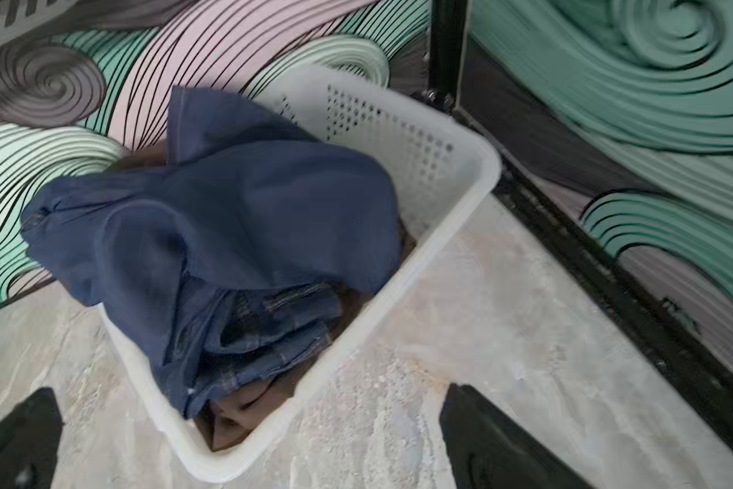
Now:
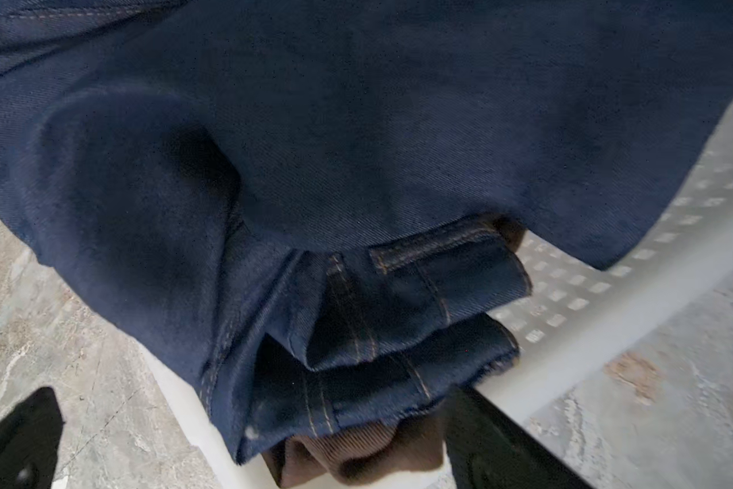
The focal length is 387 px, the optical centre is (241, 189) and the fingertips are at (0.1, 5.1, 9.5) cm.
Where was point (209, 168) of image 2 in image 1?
[170, 251]
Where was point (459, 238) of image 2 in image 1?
[309, 290]
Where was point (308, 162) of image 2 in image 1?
[223, 246]
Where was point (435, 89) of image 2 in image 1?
[279, 213]
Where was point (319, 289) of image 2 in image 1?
[229, 311]
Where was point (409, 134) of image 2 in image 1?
[266, 235]
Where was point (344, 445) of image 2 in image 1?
[242, 395]
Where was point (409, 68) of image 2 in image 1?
[267, 203]
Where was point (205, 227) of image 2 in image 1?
[167, 276]
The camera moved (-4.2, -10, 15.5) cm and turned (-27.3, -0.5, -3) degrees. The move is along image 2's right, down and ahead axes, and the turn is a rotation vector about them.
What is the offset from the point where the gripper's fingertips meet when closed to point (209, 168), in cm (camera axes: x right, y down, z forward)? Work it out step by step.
In image 1: (170, 251)
Lens distortion: small, but non-square pixels can throw off triangulation
Depth by eye ≈ 15.1 cm
Right of the camera = (x - centre x) × depth / focal length = (209 - 241) × 15.1 / 387 = -1.2 cm
Down from the camera = (y - centre y) × depth / focal length = (168 - 189) × 15.1 / 387 = -0.8 cm
From the fingertips = (right, down, depth) - fingertips = (-1.2, -0.8, 15.1) - (0.1, 5.1, 9.5) = (-1.3, -5.9, 5.6) cm
If I closed now, would that point be between the fingertips? no
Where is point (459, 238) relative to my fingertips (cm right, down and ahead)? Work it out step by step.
In image 1: (309, 290)
Lens distortion: small
Without the rotation = (309, 290) rotated by (27.3, 0.5, 3) degrees = (311, 106)
Disparity in x = 311 - 459 = -148 px
Pixels from centre = 311 - 241 = 70 px
Depth = (focal length × move right - pixels from centre × move ahead) / disparity = (387 × (-4.2) - 70 × 15.5) / (-148) = (-1625.4 - 1085) / (-148) = -2710.4 / (-148) = 18.3 cm
Right of the camera = (x - centre x) × depth / focal length = (459 - 241) × 18.3 / 387 = 10.3 cm
Down from the camera = (y - centre y) × depth / focal length = (238 - 189) × 18.3 / 387 = 2.3 cm
From the fingertips = (right, down, depth) - fingertips = (10.3, 2.3, 18.3) - (0.1, 5.1, 9.5) = (10.2, -2.8, 8.8) cm
If I closed now, would that point be between the fingertips? no
